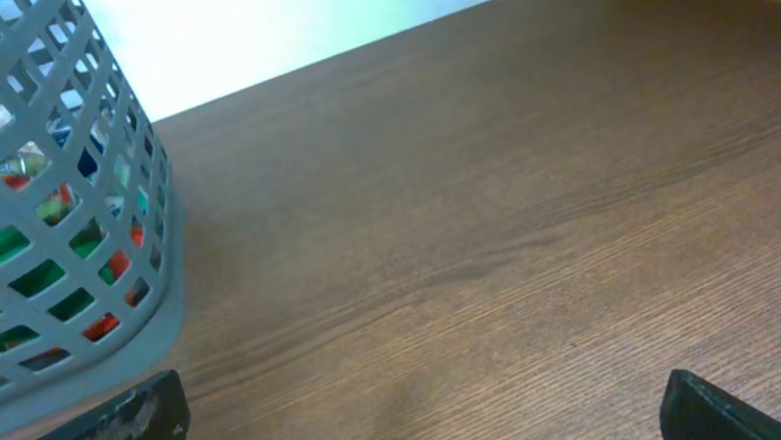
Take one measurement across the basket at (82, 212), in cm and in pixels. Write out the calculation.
Real size ≈ 25.8 cm
Opposite edges: (82, 6), (82, 398)
Size in the image = 398 - 6 = 392 px
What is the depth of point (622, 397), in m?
0.221
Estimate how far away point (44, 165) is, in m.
0.216
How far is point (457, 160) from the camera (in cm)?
37.9
